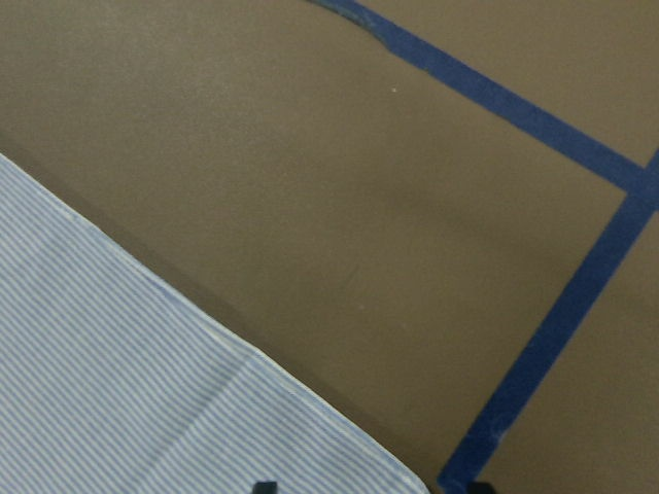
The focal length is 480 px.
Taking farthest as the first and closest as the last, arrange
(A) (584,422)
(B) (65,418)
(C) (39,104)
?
(C) (39,104) > (B) (65,418) > (A) (584,422)

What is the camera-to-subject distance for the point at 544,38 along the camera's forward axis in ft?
0.56

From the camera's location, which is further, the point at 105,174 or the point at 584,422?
the point at 105,174

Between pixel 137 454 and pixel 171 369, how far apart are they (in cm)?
3.1

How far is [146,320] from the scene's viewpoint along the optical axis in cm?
17.3

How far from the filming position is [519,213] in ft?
0.53

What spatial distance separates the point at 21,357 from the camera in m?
0.18

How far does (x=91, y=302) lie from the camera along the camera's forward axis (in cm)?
17.7

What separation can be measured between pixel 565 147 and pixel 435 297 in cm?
6.9

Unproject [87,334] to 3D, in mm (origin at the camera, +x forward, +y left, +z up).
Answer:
(175, 90, -33)

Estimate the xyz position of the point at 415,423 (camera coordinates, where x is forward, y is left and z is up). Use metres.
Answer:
(0.157, -0.028, -0.059)

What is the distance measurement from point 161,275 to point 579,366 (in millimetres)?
147

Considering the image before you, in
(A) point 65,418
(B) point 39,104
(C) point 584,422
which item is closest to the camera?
(C) point 584,422

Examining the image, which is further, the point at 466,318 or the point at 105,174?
the point at 105,174

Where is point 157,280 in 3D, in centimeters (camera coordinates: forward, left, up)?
(17.4, 6.3, -1.3)

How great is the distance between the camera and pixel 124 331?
0.568 feet

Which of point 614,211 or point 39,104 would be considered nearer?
point 614,211

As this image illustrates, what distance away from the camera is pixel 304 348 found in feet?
0.54

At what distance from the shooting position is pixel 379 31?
178 mm

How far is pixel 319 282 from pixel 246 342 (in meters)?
0.03

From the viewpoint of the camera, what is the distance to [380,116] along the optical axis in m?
0.17

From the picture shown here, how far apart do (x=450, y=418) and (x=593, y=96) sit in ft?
0.40

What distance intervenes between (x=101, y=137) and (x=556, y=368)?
0.19 meters
